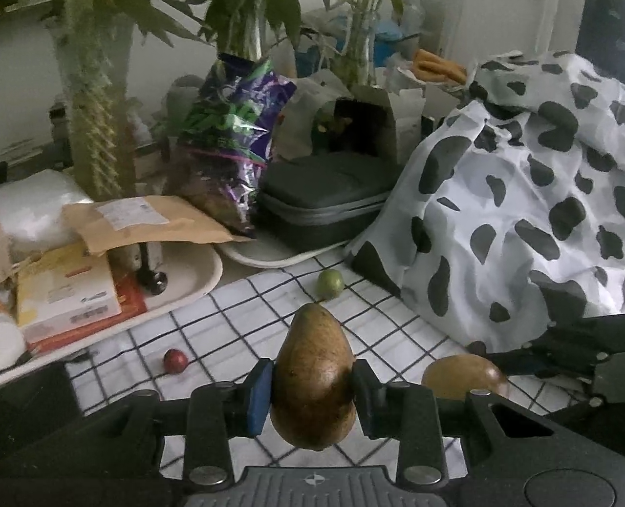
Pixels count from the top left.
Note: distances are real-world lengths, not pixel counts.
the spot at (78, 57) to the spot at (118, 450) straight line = 398 mm
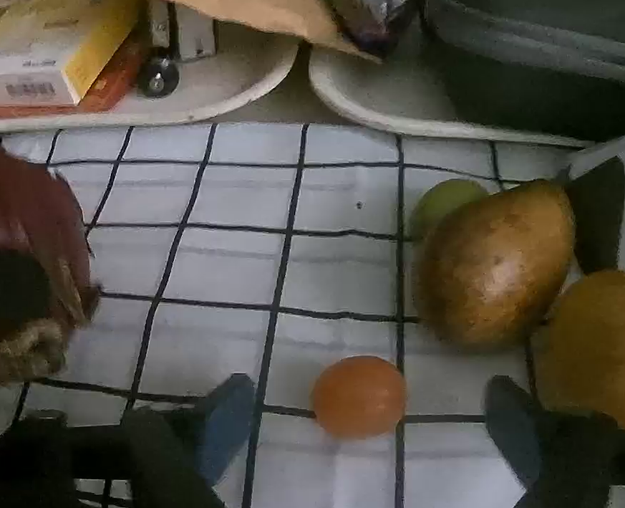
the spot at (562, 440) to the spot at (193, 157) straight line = 218 mm
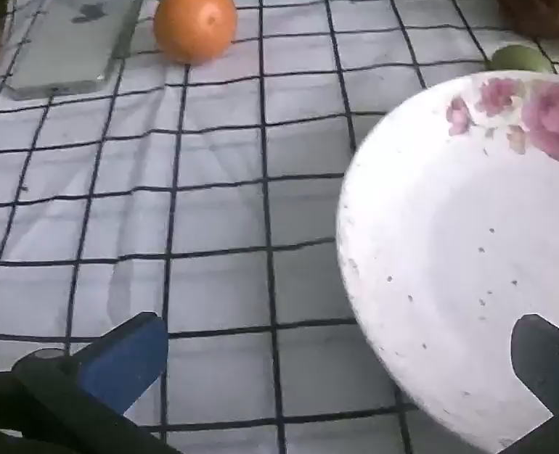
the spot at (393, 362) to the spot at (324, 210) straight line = 96 mm
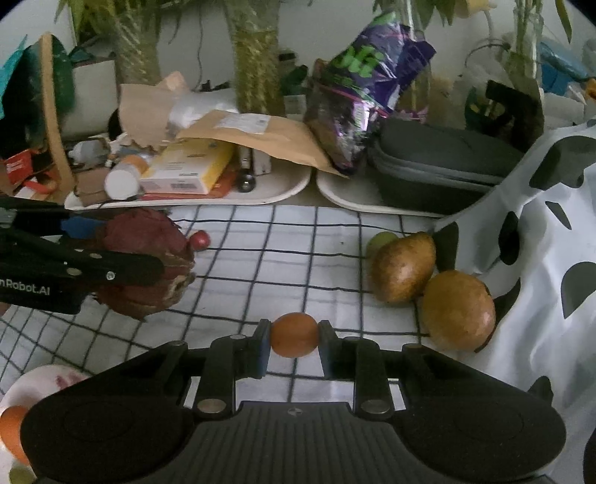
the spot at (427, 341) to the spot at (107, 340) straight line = 274 mm
